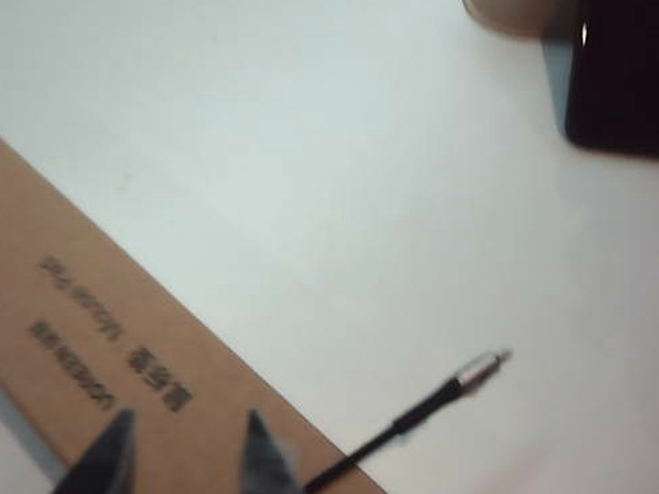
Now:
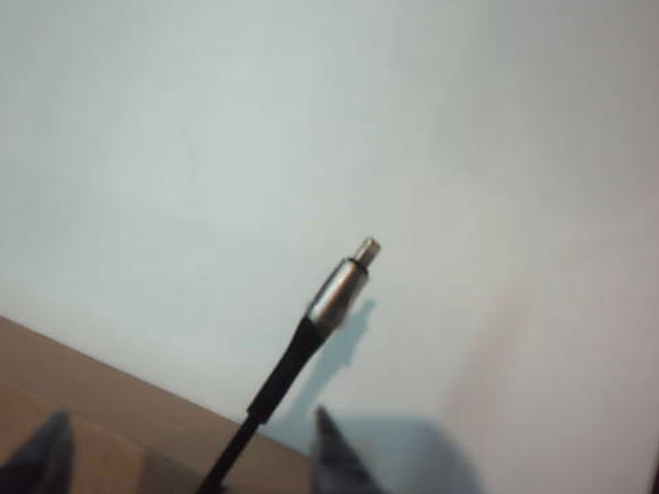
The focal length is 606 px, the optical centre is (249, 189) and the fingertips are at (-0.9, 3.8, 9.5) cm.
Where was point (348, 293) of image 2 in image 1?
[484, 375]
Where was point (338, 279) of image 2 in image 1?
[483, 362]
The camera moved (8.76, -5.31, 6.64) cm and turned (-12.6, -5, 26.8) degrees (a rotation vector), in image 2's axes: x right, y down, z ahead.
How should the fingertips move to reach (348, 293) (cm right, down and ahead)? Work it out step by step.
Same point in image 1: (484, 375)
Lens distortion: small
Without the rotation = (484, 375) rotated by (12.6, 5, -26.8) degrees = (570, 107)
Shift in x = 570 - 348 = 222 px
Pixels from centre = 570 - 249 = 321 px
Depth = (focal length × move right - pixels from centre × move ahead) / shift = (606 × 8.76 - 321 × 6.64) / 222 = (5308.56 - 2131.44) / 222 = 3177.12 / 222 = 14.3 cm
Right of the camera = (x - centre x) × depth / focal length = (348 - 249) × 14.3 / 606 = 2.3 cm
Down from the camera = (y - centre y) × depth / focal length = (293 - 189) × 14.3 / 606 = 2.5 cm
From the fingertips = (right, down, depth) - fingertips = (2.3, 2.5, 14.3) - (-0.9, 3.8, 9.5) = (3.2, -1.3, 4.8) cm
Between the fingers? no
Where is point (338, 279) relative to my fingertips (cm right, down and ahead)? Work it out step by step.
Same point in image 1: (483, 362)
Lens distortion: small
Without the rotation = (483, 362) rotated by (12.6, 5, -26.8) degrees = (564, 95)
Shift in x = 564 - 338 = 226 px
Pixels from centre = 564 - 249 = 315 px
Depth = (focal length × move right - pixels from centre × move ahead) / shift = (606 × 8.76 - 315 × 6.64) / 226 = (5308.56 - 2091.6) / 226 = 3216.96 / 226 = 14.2 cm
Right of the camera = (x - centre x) × depth / focal length = (338 - 249) × 14.2 / 606 = 2.1 cm
Down from the camera = (y - centre y) × depth / focal length = (279 - 189) × 14.2 / 606 = 2.1 cm
From the fingertips = (right, down, depth) - fingertips = (2.1, 2.1, 14.2) - (-0.9, 3.8, 9.5) = (3.0, -1.7, 4.7) cm
Between the fingers? no
